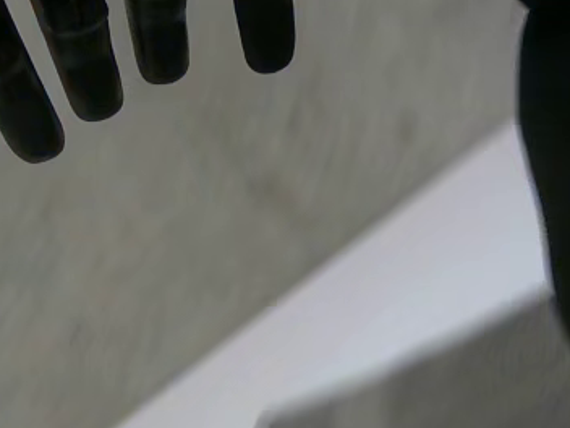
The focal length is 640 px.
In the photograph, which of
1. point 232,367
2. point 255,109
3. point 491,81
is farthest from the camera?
point 491,81

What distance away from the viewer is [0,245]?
0.58m

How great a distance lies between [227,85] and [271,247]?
0.17 m

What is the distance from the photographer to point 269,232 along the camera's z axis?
2.223 feet

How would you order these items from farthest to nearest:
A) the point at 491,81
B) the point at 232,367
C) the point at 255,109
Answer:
the point at 491,81, the point at 255,109, the point at 232,367

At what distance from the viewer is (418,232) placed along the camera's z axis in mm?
631

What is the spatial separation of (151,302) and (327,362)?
224 millimetres

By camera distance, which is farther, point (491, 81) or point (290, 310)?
point (491, 81)

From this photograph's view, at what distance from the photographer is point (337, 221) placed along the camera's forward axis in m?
0.71

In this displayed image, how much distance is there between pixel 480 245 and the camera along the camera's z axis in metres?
0.52

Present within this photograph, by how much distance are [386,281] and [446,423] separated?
0.23 meters

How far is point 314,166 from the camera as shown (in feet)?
2.29

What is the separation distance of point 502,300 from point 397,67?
0.39m

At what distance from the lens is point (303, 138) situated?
2.272 ft

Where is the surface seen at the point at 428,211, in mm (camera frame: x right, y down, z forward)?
(149, -1, 668)

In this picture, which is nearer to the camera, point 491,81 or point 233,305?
point 233,305

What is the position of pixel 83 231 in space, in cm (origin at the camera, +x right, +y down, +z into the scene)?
(-19.2, 1.7, 60.4)

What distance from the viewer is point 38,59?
0.59 m

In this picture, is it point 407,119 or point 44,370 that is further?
point 407,119

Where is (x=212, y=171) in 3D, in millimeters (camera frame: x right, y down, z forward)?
(-73, -42, 654)

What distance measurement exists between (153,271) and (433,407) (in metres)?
0.35

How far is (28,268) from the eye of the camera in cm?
58.4

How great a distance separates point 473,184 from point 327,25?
0.23 meters
